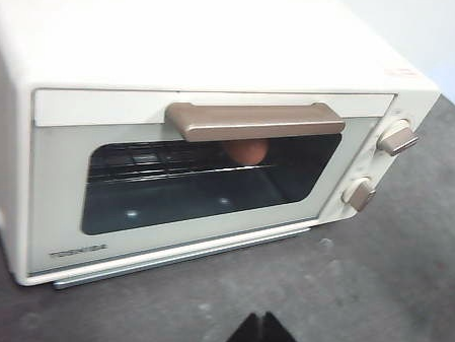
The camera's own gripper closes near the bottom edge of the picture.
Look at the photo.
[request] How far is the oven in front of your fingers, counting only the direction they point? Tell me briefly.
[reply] The oven: 17.5 cm.
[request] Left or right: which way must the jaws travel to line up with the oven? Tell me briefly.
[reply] Going by the photo, left.
